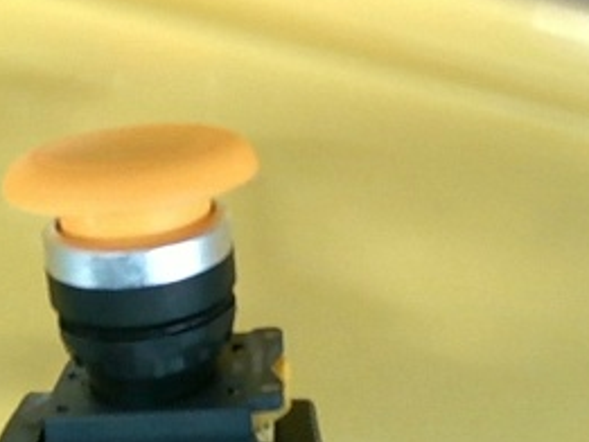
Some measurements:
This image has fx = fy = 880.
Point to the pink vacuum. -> I don't see any pink vacuum in this image.
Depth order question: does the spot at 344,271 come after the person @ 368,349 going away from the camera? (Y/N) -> No person in view, so I can't say.
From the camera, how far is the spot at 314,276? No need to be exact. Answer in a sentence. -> The camera depth at the spot at 314,276 is 206 mm.
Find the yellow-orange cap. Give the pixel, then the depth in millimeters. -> 134,179, 127 mm
